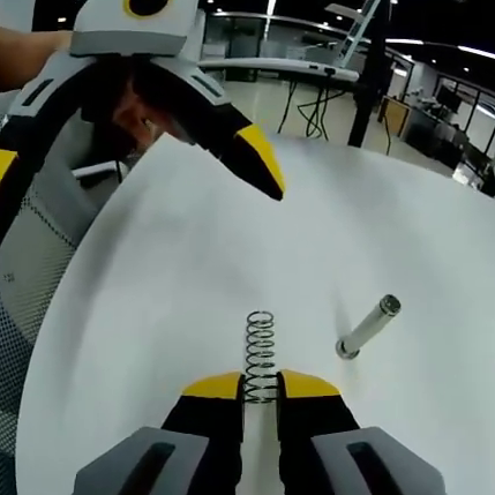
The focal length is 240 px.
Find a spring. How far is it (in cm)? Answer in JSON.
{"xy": [259, 342], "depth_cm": 14.9}
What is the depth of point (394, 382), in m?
0.133
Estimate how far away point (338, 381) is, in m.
0.134
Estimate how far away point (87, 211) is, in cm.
21.1
